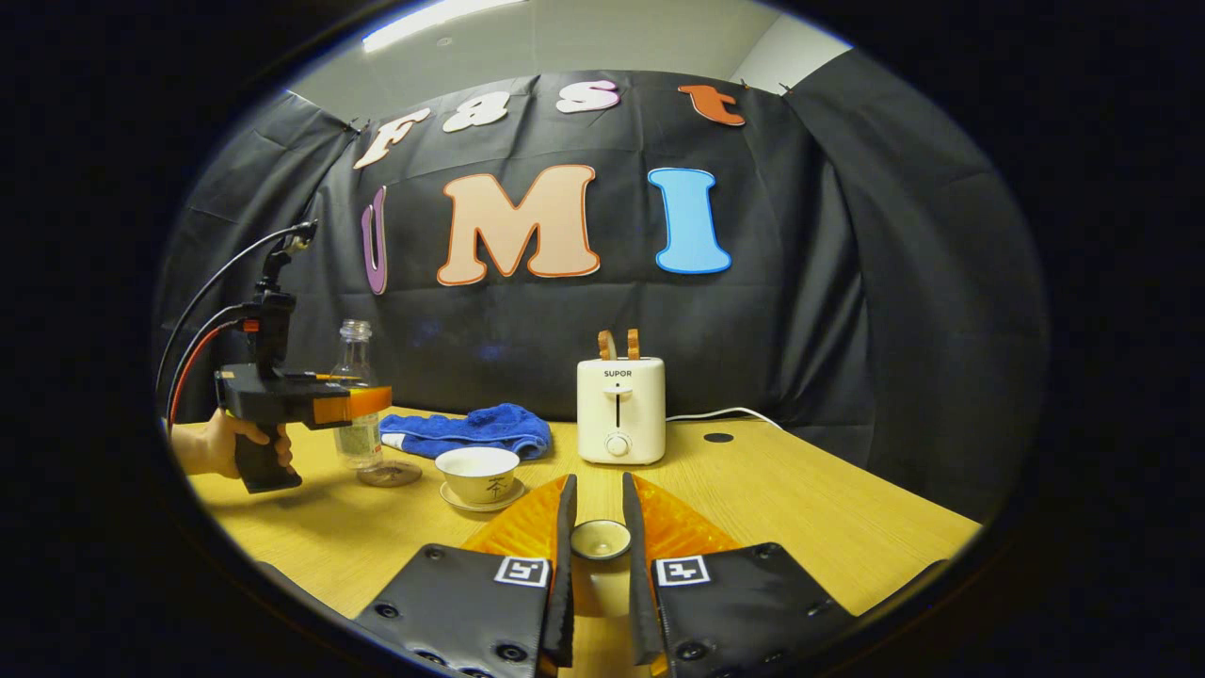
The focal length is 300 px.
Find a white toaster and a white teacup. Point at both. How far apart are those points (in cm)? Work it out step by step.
White toaster: pixel (621, 384), depth ≈ 40.1 cm
White teacup: pixel (478, 467), depth ≈ 29.0 cm
Offset across the image ≈ 19.1 cm
Depth offset = 40.1 − 29.0 = 11.1 cm
Straight-line distance = √(offset across the image² + depth offset²) = √(19.1² + 11.1²) = 22.1 cm
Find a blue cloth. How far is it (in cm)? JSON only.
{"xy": [504, 427], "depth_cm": 46.9}
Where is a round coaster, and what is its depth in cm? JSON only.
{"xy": [395, 474], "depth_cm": 29.9}
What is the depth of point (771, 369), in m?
0.598
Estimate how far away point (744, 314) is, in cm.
59.4
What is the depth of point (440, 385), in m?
0.681
